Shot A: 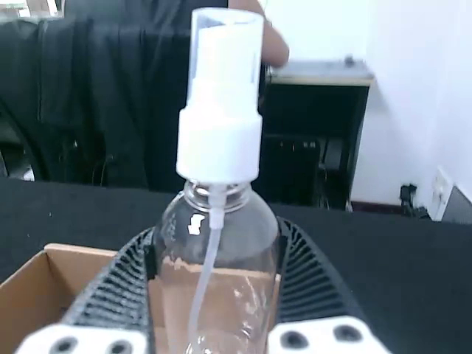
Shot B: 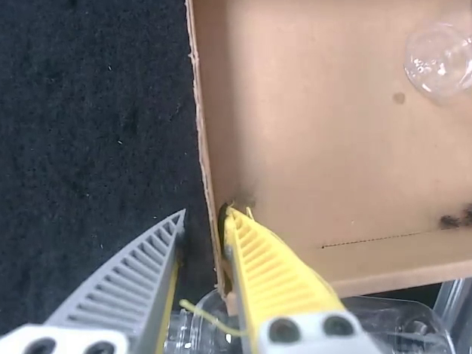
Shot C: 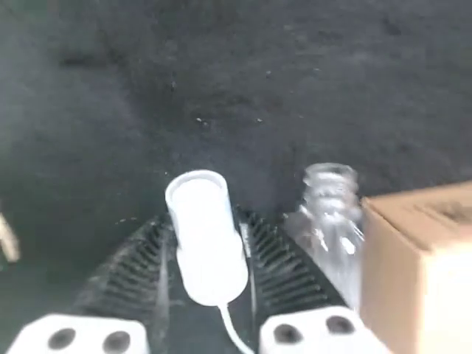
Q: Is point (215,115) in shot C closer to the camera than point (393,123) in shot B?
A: Yes
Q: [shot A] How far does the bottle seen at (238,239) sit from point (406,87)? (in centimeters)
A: 148
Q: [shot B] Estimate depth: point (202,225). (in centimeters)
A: 16
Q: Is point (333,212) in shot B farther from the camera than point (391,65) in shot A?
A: No
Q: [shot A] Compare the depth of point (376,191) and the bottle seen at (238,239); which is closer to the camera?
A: bottle seen at (238,239)
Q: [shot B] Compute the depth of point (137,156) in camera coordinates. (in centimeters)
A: 16
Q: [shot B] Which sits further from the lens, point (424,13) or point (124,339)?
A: point (424,13)
